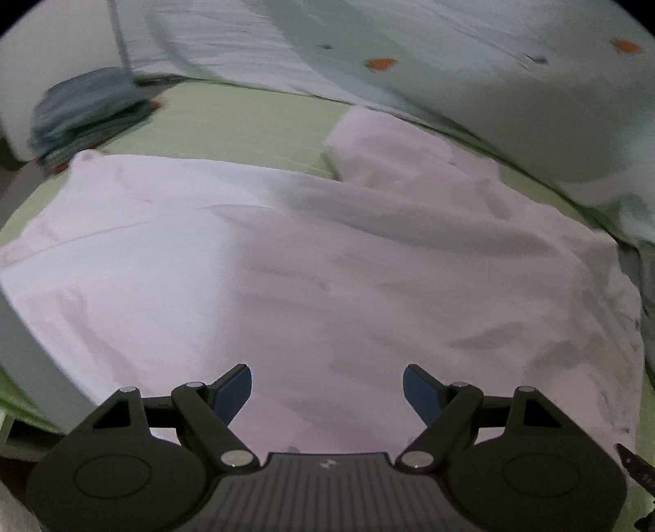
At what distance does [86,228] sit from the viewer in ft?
1.03

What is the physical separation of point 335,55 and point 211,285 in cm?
51.4

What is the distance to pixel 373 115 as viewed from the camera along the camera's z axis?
0.46 m

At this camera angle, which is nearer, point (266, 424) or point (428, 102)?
point (266, 424)

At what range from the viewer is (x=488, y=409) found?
8.6 centimetres

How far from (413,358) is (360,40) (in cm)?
54.5

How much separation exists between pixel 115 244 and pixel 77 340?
12.5 cm

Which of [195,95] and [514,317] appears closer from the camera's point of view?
[514,317]

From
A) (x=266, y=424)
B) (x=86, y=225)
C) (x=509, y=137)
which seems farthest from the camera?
(x=509, y=137)

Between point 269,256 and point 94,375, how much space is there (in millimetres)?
212

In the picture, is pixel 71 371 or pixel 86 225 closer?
pixel 71 371

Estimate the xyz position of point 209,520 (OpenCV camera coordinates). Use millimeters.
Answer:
(-21, 39, 41)

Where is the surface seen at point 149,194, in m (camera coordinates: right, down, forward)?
(-0.240, -0.137, 0.350)

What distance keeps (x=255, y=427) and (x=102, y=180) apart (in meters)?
0.43

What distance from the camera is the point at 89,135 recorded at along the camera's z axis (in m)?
0.38

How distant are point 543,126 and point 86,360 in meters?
0.74

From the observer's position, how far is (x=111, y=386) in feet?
0.74

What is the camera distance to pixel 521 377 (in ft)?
0.86

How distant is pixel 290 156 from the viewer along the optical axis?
0.41 meters

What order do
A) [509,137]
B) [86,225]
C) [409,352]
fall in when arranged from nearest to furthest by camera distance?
[409,352], [86,225], [509,137]

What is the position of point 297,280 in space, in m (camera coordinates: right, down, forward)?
(-0.028, -0.014, 0.273)

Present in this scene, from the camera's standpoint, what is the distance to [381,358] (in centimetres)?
25.2

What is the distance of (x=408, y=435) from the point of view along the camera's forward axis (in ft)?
0.72
